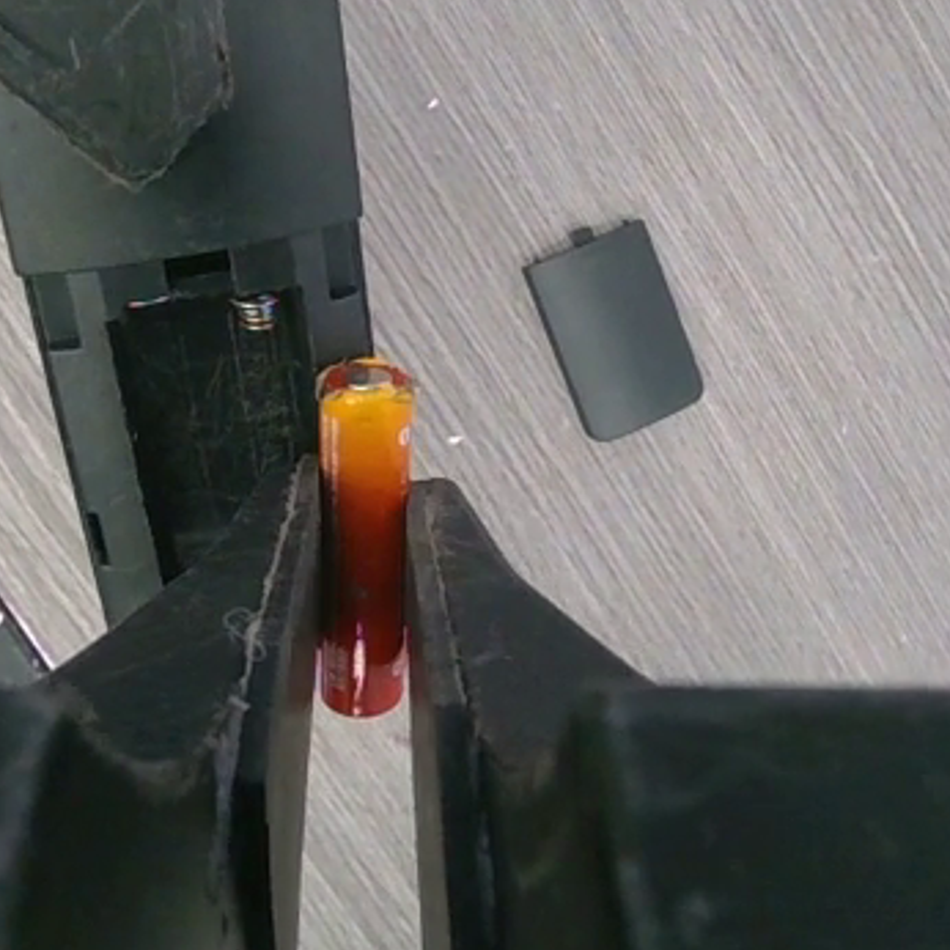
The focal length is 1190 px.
[INFO] the small black cover width across: 3.8 cm
[INFO] the small black cover major axis length: 5.9 cm
[INFO] the small black cover distance from viewpoint: 34.1 cm
